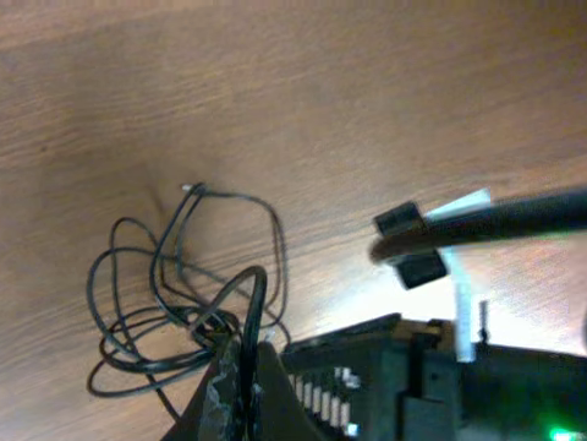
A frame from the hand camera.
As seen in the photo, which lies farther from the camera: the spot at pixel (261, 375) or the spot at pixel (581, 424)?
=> The spot at pixel (581, 424)
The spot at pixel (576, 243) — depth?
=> 20.0 inches
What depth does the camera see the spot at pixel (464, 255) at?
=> 18.1 inches
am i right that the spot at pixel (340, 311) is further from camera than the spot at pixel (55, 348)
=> Yep
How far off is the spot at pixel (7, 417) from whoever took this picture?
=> 12.6 inches
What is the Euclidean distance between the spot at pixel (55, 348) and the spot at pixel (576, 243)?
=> 23.0 inches
